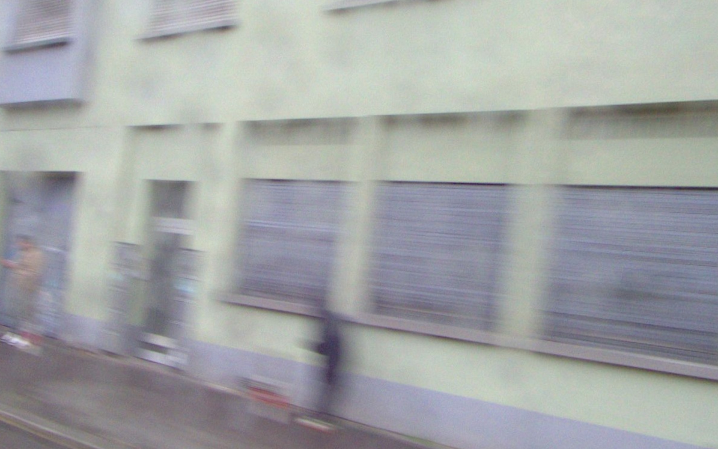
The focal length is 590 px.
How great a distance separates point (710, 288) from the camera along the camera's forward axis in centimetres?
572

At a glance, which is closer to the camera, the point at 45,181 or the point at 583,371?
the point at 583,371

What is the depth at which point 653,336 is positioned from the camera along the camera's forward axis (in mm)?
5857

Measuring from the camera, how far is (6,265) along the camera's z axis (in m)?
8.94

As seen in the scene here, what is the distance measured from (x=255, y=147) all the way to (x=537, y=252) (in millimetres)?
4086

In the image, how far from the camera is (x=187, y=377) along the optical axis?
7938mm

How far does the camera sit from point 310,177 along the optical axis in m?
7.87

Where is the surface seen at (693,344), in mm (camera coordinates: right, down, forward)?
(3090, 1087, 5698)

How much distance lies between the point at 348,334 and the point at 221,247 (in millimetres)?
2649

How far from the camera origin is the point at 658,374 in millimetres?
5558

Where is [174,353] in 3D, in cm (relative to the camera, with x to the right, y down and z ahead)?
(-264, 176, 817)

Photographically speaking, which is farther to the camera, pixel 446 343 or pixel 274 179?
pixel 274 179

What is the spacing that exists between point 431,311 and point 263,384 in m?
2.37

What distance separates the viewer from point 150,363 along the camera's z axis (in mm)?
8611

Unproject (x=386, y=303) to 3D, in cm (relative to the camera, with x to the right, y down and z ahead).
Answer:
(32, 92, 709)

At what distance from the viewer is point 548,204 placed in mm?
6373

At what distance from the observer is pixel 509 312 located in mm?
6436

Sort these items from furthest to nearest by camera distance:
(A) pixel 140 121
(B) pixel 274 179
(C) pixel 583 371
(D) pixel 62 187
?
1. (D) pixel 62 187
2. (A) pixel 140 121
3. (B) pixel 274 179
4. (C) pixel 583 371

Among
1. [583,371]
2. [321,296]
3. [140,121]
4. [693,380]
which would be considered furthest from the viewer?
[140,121]

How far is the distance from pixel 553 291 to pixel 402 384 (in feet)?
6.17

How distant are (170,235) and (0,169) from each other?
4.38m

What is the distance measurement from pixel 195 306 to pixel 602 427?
528 centimetres

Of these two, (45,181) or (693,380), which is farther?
(45,181)
